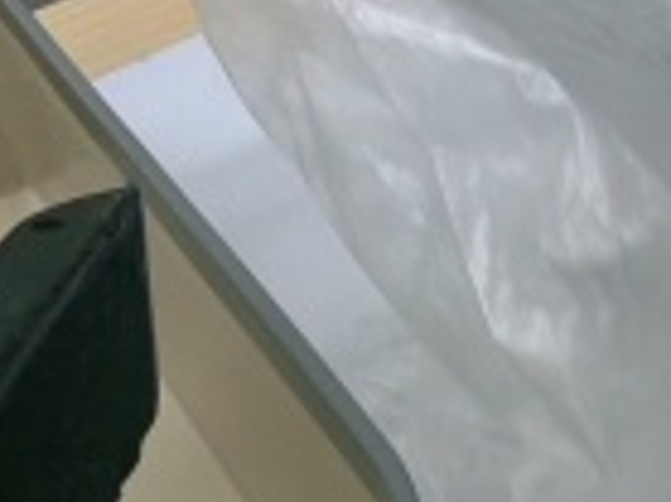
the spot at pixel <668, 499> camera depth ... 26.2 centimetres.
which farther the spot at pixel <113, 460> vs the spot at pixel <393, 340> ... The spot at pixel <393, 340>.
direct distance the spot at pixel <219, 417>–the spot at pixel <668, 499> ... 11.4 centimetres.
